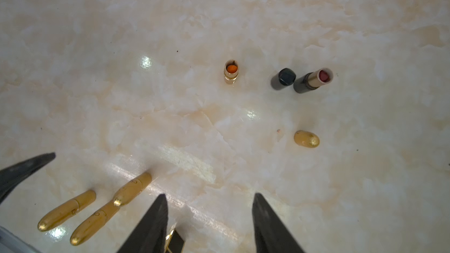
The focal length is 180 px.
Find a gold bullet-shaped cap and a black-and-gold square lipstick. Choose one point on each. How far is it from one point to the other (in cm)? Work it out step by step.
Gold bullet-shaped cap: at (306, 138), depth ≈ 22.0 cm
Black-and-gold square lipstick: at (175, 245), depth ≈ 23.2 cm
Offset across the image ≈ 20.7 cm
Depth offset = 23.2 − 22.0 = 1.2 cm
Total distance = √(offset across the image² + depth offset²) = √(20.7² + 1.2²) = 20.7 cm
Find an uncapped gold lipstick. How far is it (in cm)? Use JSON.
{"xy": [231, 71], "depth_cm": 20.9}
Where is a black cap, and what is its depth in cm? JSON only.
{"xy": [283, 78], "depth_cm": 21.7}
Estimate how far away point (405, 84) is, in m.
0.24
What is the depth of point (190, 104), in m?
0.27
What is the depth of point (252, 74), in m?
0.26
